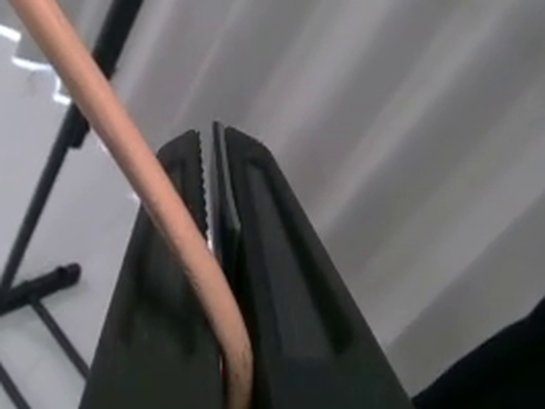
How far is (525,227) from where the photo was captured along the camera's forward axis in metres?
1.274

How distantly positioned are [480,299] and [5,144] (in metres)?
1.085

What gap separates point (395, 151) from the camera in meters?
1.378

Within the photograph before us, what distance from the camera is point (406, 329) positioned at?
1502 mm

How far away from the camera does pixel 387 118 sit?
137.2 cm

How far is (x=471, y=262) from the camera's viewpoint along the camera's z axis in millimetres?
1356

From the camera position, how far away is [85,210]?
1.516 meters

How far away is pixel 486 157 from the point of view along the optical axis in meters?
1.282

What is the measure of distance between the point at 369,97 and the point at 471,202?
278 millimetres

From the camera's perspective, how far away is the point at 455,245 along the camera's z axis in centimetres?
137.3

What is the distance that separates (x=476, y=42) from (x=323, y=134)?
1.209 feet

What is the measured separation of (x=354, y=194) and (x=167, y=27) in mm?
607

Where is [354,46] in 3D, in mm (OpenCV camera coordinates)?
(156, -317, 1359)

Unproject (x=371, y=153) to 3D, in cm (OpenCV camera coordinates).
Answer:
(19.2, -10.8, 141.4)

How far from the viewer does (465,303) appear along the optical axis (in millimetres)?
1388

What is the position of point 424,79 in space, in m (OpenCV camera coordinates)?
(0.275, -0.237, 1.302)
